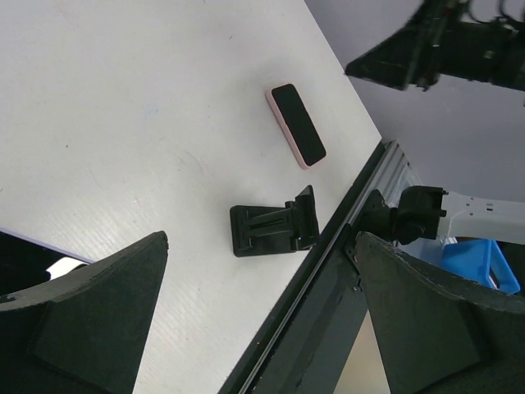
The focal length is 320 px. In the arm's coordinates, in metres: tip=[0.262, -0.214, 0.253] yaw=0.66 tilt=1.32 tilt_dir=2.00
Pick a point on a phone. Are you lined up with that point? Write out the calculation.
Phone: at (285, 102)
Spot straight below the gripper: (103, 280)
Offset right in the picture ≈ 0.236 m
Offset up in the picture ≈ 0.313 m
Picture right, in the arm's axes = (cos(yaw), sin(yaw)) = (cos(0.66), sin(0.66)) = (0.790, 0.613)
Picture up, in the arm's axes = (-sin(yaw), cos(yaw)) = (-0.613, 0.790)
Move = offset right × picture right + offset up × picture up = 0.236 × (0.790, 0.613) + 0.313 × (-0.613, 0.790) = (-0.005, 0.392) m
Goal = tip + move = (0.262, -0.214) + (-0.005, 0.392) = (0.257, 0.178) m
Length of the move = √((-0.005)² + 0.392²) = 0.392 m
Lined up (within 0.02 m)? 0.392 ≥ 0.02, so no
